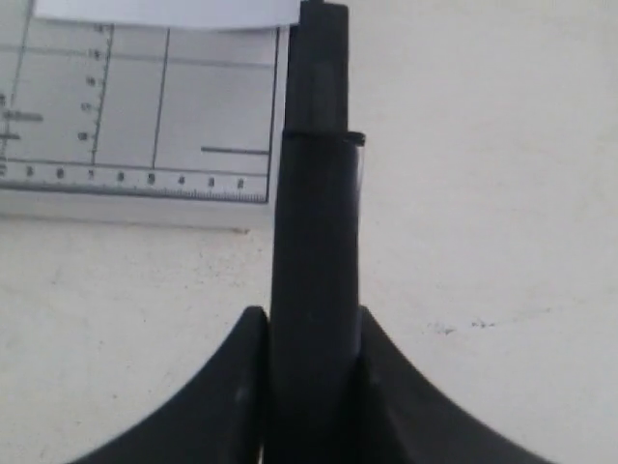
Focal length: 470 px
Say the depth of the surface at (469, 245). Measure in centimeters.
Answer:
Depth: 20.7 centimeters.
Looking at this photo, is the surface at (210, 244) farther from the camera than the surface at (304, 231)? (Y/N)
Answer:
Y.
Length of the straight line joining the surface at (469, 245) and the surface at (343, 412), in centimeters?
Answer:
About 14.8 centimeters.
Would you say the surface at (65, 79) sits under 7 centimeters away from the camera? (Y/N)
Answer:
N.
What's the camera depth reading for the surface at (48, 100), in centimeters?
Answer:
16.8 centimeters from the camera.
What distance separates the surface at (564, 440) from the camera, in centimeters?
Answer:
Roughly 19.1 centimeters.
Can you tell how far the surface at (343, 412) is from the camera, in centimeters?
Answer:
Maybe 7.4 centimeters.
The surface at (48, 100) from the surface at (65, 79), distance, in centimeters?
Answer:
Best guess: 0.9 centimeters.
